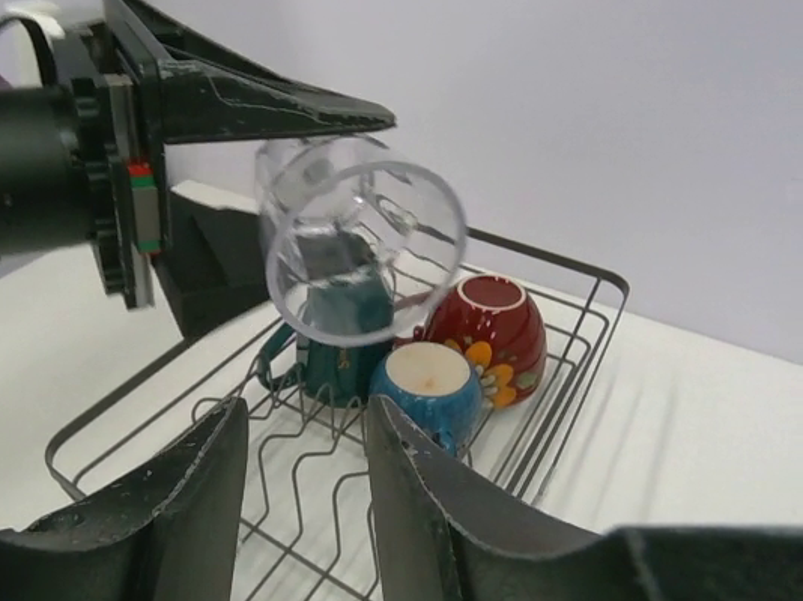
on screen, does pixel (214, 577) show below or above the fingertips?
below

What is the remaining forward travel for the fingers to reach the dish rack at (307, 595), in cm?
3.4 cm

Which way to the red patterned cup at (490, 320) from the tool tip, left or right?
right

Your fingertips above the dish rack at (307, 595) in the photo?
yep

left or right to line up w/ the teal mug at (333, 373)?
right

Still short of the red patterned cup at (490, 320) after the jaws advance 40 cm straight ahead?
nope

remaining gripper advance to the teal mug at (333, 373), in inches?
7.4 in

